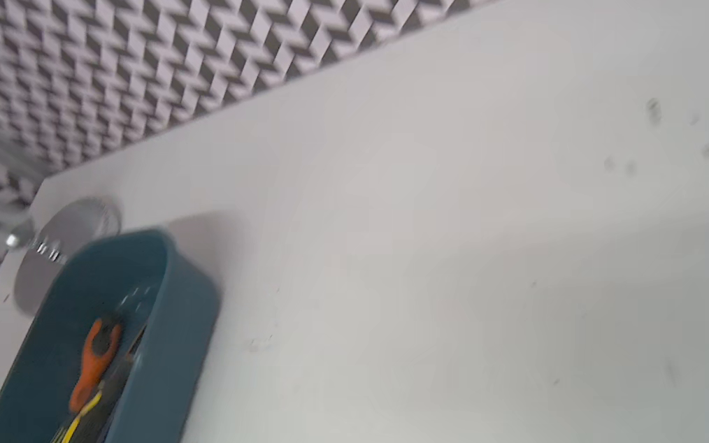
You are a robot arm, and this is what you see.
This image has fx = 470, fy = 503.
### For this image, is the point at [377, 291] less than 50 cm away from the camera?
yes

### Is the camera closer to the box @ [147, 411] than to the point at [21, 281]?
yes

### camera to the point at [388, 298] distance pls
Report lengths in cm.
It's about 31.4 cm away.

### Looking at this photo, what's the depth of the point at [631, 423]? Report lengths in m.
About 0.216 m.

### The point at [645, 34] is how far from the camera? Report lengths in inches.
Maybe 13.1 in.

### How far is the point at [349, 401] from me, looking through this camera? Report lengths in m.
Looks like 0.289 m.

